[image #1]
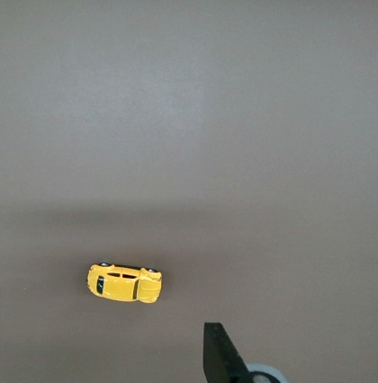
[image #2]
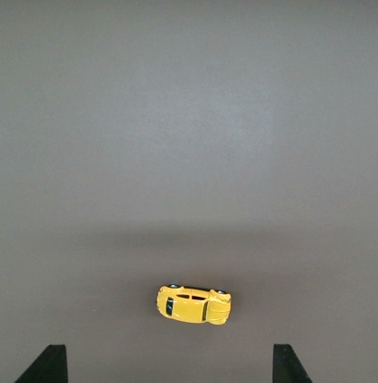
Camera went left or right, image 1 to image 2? left
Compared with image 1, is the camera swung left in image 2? yes
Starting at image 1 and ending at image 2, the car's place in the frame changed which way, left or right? right
